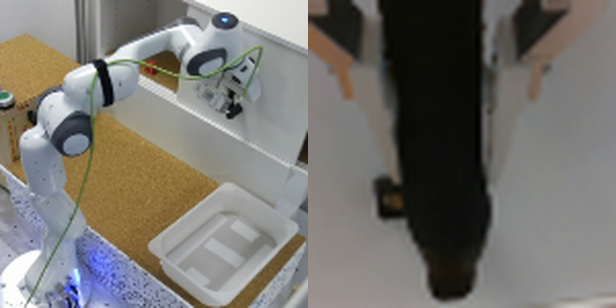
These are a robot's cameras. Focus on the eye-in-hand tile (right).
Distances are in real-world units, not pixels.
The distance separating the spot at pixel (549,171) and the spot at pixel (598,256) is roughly 6.8 cm.
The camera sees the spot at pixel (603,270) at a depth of 32.0 cm.
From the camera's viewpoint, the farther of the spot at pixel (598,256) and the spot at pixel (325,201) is the spot at pixel (598,256).
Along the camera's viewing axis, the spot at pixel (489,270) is 30.2 cm out.
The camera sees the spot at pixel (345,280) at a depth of 28.6 cm.
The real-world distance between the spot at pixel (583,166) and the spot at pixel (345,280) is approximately 14.5 cm.
